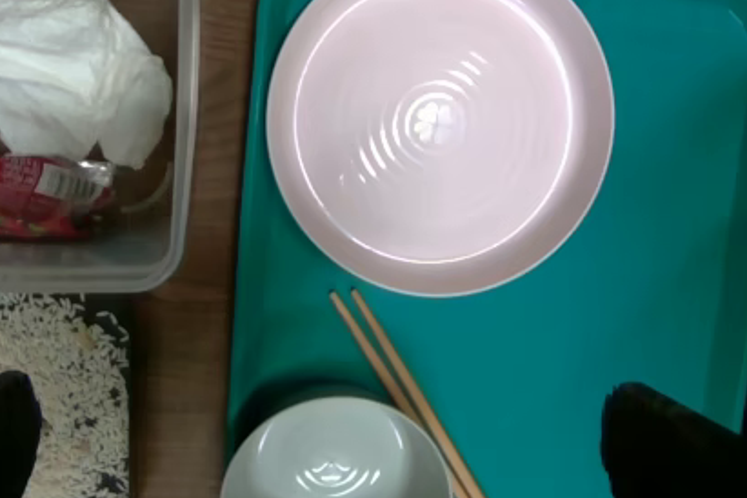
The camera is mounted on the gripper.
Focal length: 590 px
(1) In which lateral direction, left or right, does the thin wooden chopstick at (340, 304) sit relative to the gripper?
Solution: With respect to the fingers, the thin wooden chopstick at (340, 304) is located on the right.
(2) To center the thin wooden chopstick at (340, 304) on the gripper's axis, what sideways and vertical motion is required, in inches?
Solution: The alignment correction needed for the thin wooden chopstick at (340, 304) in the end effector's frame is 0.4 inches to the right and 5.1 inches down.
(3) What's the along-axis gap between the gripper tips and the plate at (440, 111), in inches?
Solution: Measured along the approach axis, the fingertips are short of the plate at (440, 111) by 9.6 inches.
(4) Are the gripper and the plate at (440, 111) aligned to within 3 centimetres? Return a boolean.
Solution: False
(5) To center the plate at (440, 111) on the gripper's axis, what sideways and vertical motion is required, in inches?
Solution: To center the plate at (440, 111) on the tool axis, the gripper moves 2.6 inches to the right and 1.2 inches down.
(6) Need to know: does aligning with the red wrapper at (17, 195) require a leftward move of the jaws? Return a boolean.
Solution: True
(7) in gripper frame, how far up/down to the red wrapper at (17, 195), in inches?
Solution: For the arm to point straight at the red wrapper at (17, 195), its up/down shift in the end effector's frame is 2.4 inches down.
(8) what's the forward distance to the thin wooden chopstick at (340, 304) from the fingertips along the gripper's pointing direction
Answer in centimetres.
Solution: The axial distance from the jaws to the thin wooden chopstick at (340, 304) is 20.4 centimetres.
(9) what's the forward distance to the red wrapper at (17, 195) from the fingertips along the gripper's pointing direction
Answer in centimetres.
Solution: The approach depth from the fingertips to the red wrapper at (17, 195) is about 20.0 centimetres.
